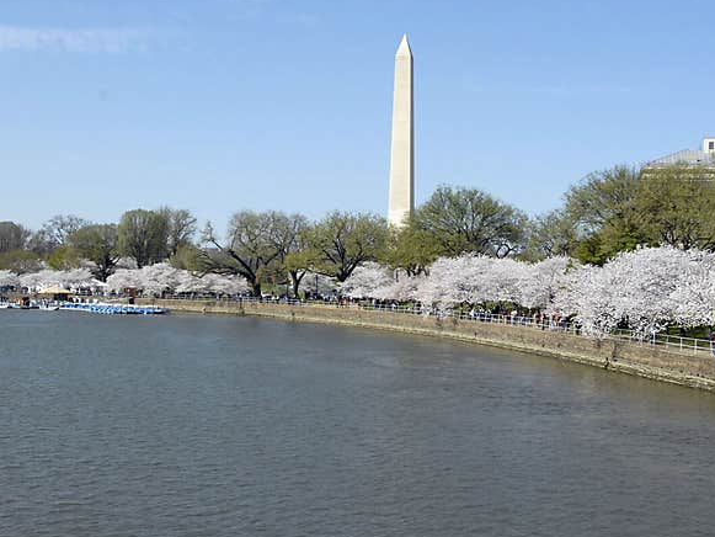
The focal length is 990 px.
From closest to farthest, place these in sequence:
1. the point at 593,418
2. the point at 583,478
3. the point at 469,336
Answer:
the point at 583,478
the point at 593,418
the point at 469,336

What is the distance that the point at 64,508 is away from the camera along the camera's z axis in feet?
78.4

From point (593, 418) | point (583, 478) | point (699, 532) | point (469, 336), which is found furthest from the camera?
point (469, 336)

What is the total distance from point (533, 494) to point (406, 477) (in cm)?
377

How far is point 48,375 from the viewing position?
51.6 meters

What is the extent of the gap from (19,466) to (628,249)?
4778 centimetres

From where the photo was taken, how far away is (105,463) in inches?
1135

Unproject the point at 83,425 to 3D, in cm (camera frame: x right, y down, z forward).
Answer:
(-970, 555, 3535)

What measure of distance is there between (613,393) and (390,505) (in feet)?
77.0

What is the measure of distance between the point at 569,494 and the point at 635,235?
1773 inches

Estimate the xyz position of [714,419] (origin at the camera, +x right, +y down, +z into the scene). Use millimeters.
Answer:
(13479, 5695, 37073)

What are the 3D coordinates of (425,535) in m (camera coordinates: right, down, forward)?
(1.50, 5.91, 21.95)

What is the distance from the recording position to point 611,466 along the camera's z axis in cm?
2878

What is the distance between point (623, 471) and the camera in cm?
2809

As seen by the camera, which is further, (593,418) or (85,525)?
(593,418)

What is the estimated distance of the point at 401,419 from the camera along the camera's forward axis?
37453mm

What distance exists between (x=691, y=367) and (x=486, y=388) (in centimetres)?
981

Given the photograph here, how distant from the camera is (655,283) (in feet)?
182

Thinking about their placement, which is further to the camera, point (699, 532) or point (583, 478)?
point (583, 478)

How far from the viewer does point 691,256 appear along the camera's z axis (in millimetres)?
57554

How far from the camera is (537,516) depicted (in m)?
23.4

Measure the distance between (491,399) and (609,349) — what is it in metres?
16.1

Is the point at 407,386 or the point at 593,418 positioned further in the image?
the point at 407,386
